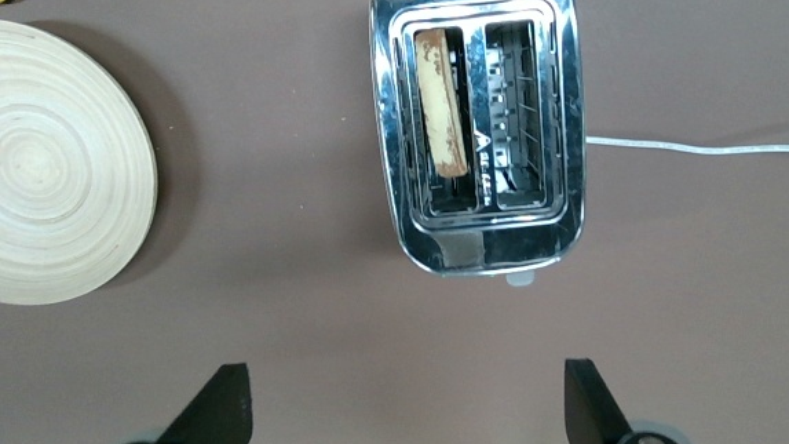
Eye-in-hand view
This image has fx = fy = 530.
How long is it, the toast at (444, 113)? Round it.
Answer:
I make the toast at (444, 113) about 10 centimetres.
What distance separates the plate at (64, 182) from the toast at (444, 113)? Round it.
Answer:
The distance is about 48 centimetres.
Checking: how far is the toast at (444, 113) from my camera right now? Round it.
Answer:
Somewhere near 35 centimetres.
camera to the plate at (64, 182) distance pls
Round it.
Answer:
Around 58 centimetres.
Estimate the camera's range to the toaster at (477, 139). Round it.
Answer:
About 40 centimetres from the camera.
